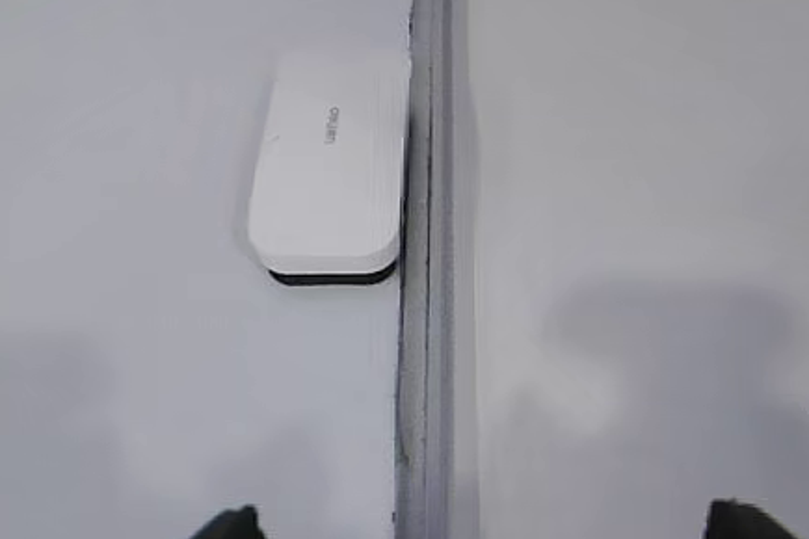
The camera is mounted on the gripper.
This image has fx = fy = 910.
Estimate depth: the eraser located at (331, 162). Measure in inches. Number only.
14.9
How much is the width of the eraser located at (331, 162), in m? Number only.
0.061
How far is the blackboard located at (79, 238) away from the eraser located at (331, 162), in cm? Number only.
11.4
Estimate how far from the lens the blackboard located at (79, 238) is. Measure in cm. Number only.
39.1
